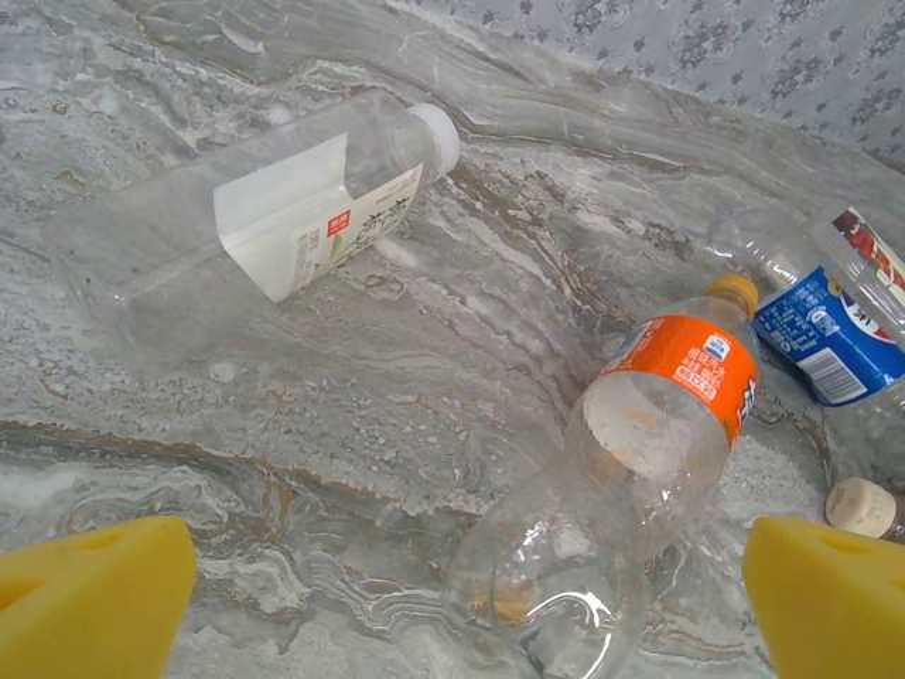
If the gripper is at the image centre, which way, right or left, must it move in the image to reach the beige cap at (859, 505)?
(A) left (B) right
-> (B)
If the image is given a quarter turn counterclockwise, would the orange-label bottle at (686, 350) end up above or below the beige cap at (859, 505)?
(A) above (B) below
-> (B)
